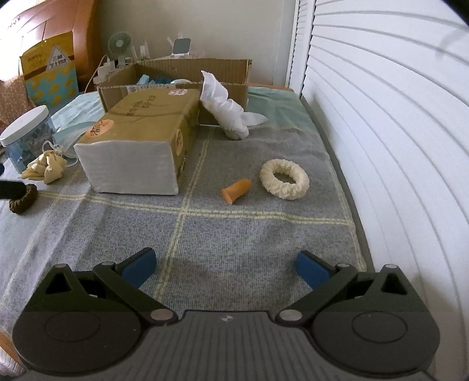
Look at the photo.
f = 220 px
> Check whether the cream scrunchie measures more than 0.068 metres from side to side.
No.
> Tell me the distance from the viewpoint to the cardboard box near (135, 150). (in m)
Roughly 0.16 metres.
